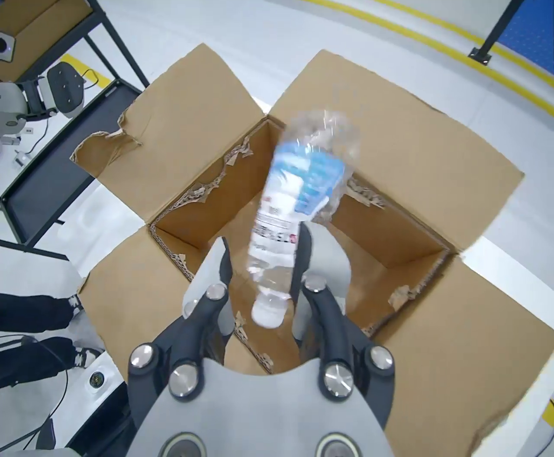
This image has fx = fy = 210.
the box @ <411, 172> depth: 9.6 inches.
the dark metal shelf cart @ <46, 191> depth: 28.0 inches.
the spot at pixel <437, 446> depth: 6.6 inches.
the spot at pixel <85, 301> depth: 9.6 inches.
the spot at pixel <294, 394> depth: 2.2 inches.
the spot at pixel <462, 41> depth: 50.6 inches.
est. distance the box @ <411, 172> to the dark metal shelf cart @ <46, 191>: 43.5 inches.
